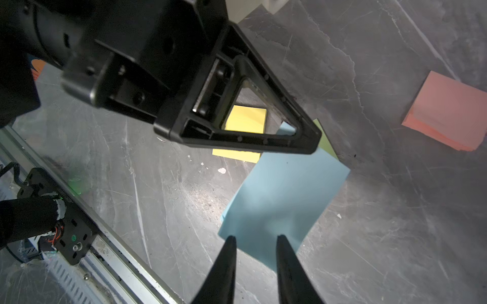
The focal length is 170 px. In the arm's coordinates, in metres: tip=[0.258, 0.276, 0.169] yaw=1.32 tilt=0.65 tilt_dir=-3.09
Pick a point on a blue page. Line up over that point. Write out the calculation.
Blue page: pixel (291, 185)
Going straight down, the gripper lands at: (254, 241)
Offset right in the picture ~ 0.022 m
Offset up in the picture ~ 0.031 m
Picture right, in the arm's axes = (cos(yaw), sin(yaw)) = (cos(1.32), sin(1.32)) = (0.248, 0.969)
Picture up, in the arm's axes = (-sin(yaw), cos(yaw)) = (-0.969, 0.248)
Move = offset right * picture right + offset up * picture up = 0.022 * (0.248, 0.969) + 0.031 * (-0.969, 0.248) = (-0.025, 0.029) m
Target = tip + move = (0.258, 0.276) + (-0.025, 0.029) = (0.233, 0.305) m
Length of the move = sqrt((-0.025)**2 + 0.029**2) = 0.038 m
Lined up before moving (within 0.02 m)? 0.038 >= 0.02, so no
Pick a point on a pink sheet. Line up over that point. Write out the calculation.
Pink sheet: pixel (447, 114)
Going straight down, the gripper lands at: (254, 241)
Offset right in the picture ~ 0.210 m
Offset up in the picture ~ 0.106 m
Picture right, in the arm's axes = (cos(yaw), sin(yaw)) = (cos(1.32), sin(1.32)) = (0.248, 0.969)
Picture up, in the arm's axes = (-sin(yaw), cos(yaw)) = (-0.969, 0.248)
Move = offset right * picture right + offset up * picture up = 0.210 * (0.248, 0.969) + 0.106 * (-0.969, 0.248) = (-0.051, 0.230) m
Target = tip + move = (0.258, 0.276) + (-0.051, 0.230) = (0.207, 0.506) m
Length of the move = sqrt((-0.051)**2 + 0.230**2) = 0.236 m
Lined up before moving (within 0.02 m)? 0.236 >= 0.02, so no
